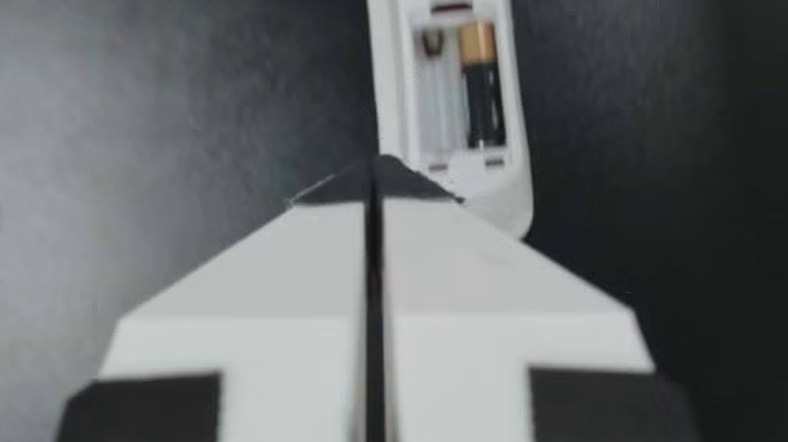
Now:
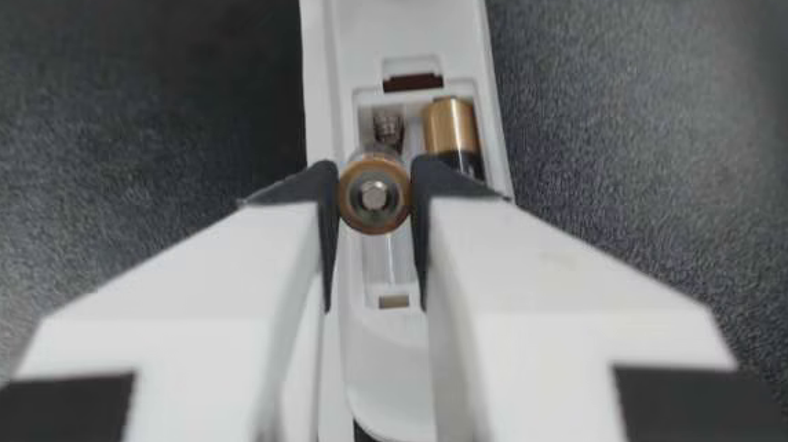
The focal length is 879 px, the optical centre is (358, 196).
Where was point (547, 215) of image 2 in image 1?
[541, 97]
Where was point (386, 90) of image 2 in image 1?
[432, 12]
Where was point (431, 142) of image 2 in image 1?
[464, 52]
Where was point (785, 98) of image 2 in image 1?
[717, 7]
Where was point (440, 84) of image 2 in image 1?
[470, 8]
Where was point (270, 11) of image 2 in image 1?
out of view
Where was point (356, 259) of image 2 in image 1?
[414, 140]
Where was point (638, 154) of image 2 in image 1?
[607, 51]
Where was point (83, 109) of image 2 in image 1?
[205, 11]
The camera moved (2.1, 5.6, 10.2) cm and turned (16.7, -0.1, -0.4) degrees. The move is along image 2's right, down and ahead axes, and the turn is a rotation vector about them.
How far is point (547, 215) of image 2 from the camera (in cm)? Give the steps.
Match in image 1: (541, 97)
Lens distortion: small
Without the rotation = (541, 97) rotated by (-16.7, 0.1, 0.4) degrees = (544, 357)
Disparity in y = 357 - 215 = 142 px
Pixels from centre = 357 - 196 = 161 px
Depth = (focal length · move down - pixels from centre · move ahead) / disparity = (879 · 5.6 - 161 · 10.2) / 142 = (4922.4 - 1642.2) / 142 = 3280.2 / 142 = 23.1 cm
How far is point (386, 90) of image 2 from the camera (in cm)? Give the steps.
Match in image 1: (432, 12)
Lens distortion: small
Without the rotation = (432, 12) rotated by (-16.7, 0.1, 0.4) degrees = (433, 272)
Disparity in y = 272 - 90 = 182 px
Pixels from centre = 272 - 196 = 76 px
Depth = (focal length · move down - pixels from centre · move ahead) / disparity = (879 · 5.6 - 76 · 10.2) / 182 = (4922.4 - 775.2) / 182 = 4147.2 / 182 = 22.8 cm
